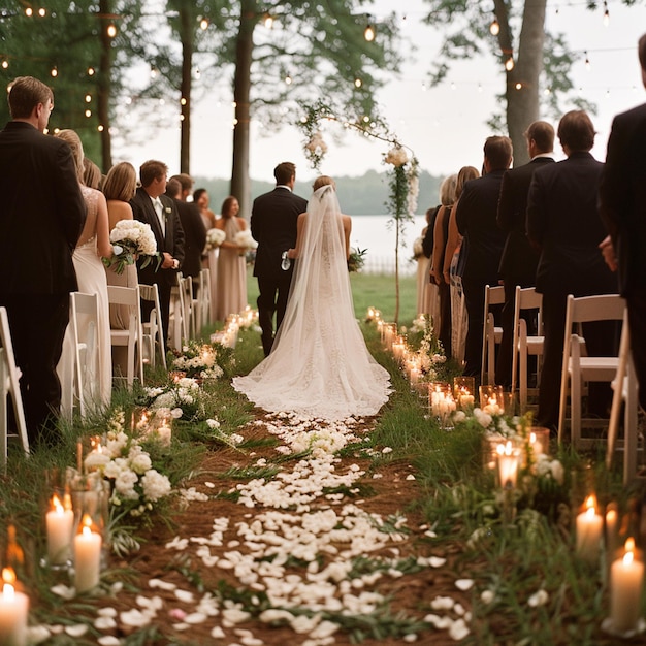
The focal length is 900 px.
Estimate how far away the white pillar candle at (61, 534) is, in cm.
319.9
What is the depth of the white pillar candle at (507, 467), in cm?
371.3
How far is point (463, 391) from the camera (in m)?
5.63
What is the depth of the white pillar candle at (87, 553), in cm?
306.6
